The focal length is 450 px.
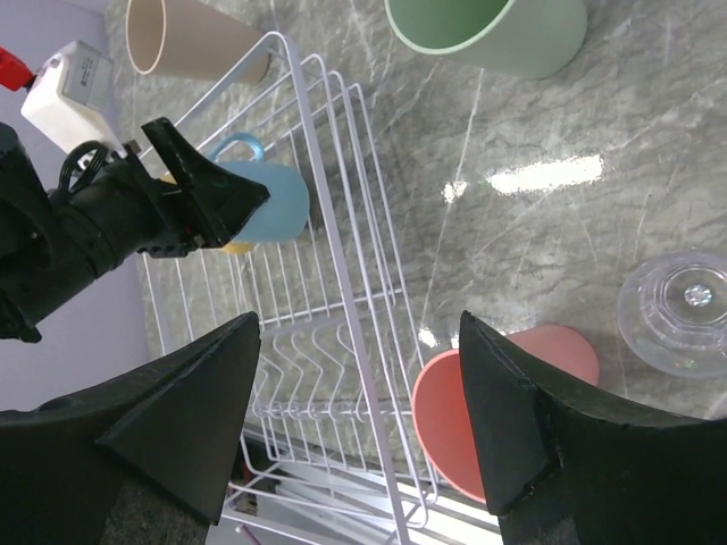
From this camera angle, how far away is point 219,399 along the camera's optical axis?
11.1 centimetres

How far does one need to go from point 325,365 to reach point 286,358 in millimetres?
68

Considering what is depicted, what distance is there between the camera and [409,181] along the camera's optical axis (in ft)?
1.33

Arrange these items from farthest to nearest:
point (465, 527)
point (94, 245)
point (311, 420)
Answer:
point (311, 420)
point (465, 527)
point (94, 245)

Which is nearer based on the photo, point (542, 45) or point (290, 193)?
point (542, 45)

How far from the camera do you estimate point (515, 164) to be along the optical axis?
341mm

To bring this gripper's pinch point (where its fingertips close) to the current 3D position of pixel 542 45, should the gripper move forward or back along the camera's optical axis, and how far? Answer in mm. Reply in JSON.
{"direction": "forward", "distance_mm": 107}

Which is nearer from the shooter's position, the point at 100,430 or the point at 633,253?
the point at 100,430

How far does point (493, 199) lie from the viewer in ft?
1.17

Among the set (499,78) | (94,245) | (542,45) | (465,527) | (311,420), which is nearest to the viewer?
(542,45)

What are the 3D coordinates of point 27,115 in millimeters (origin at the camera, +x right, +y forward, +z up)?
(-224, 287, 101)

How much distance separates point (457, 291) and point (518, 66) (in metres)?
0.18

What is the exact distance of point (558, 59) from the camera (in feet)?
0.94

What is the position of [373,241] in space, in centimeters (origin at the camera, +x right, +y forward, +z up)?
(0.1, 44.1, 2.8)

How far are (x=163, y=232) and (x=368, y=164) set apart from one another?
0.657ft

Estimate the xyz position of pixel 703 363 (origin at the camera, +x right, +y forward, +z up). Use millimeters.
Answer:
(208, 277, -59)

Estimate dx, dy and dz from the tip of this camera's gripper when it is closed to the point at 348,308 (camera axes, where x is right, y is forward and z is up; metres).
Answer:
(-0.012, 0.172, -0.009)

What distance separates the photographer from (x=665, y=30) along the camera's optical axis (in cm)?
27.1

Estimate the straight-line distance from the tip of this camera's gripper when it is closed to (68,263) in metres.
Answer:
0.22

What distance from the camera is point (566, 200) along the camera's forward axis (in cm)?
31.9

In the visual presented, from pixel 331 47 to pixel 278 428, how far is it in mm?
458

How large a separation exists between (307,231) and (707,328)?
37.1 centimetres

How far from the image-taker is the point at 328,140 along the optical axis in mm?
466

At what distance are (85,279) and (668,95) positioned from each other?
386 mm

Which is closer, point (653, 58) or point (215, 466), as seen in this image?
point (215, 466)

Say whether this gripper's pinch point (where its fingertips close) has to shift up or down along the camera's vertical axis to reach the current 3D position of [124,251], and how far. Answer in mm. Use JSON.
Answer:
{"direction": "up", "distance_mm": 31}

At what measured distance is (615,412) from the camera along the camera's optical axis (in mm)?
68
